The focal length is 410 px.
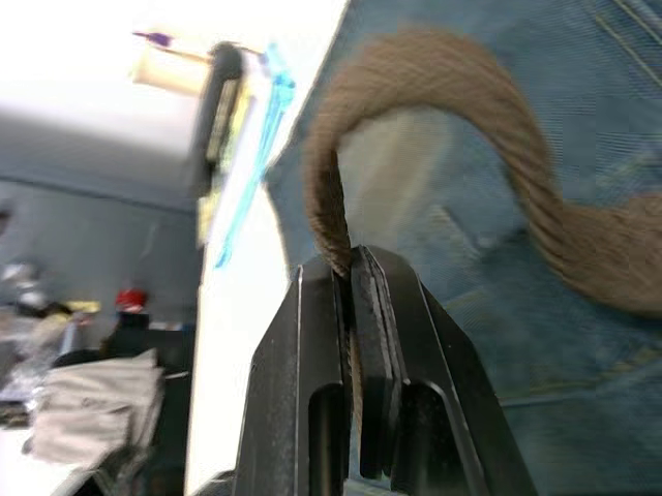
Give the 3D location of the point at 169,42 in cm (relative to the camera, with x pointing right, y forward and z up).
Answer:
(-28.5, 70.5, 35.5)

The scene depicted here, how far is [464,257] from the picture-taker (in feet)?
0.53

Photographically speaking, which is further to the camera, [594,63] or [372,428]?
[594,63]

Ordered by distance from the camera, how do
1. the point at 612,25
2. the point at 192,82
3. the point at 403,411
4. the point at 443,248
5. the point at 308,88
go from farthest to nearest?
the point at 192,82, the point at 308,88, the point at 443,248, the point at 612,25, the point at 403,411

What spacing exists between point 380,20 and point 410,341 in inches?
10.81

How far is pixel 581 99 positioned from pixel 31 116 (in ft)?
3.52

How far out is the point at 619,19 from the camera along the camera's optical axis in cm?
11.9

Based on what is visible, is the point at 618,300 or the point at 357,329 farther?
the point at 618,300

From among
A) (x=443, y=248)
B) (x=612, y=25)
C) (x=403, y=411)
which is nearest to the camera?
(x=403, y=411)

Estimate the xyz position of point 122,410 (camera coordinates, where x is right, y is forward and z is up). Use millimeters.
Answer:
(-652, 1250, -523)

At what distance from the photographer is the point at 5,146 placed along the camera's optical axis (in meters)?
0.85

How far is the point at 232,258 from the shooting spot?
59.1 centimetres

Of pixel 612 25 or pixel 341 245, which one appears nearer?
pixel 341 245

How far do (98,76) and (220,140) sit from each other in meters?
0.42

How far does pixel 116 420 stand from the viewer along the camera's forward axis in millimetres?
1229

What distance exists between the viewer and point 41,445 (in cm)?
115.8

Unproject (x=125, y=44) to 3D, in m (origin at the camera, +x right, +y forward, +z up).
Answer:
(-0.343, 0.668, 0.333)

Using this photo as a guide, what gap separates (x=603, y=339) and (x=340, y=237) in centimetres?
7.7

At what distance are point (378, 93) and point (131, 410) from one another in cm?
146.3

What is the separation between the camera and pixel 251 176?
527 mm

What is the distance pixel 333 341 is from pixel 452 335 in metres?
0.02

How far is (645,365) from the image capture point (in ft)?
0.31

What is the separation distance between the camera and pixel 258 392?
6.3 centimetres
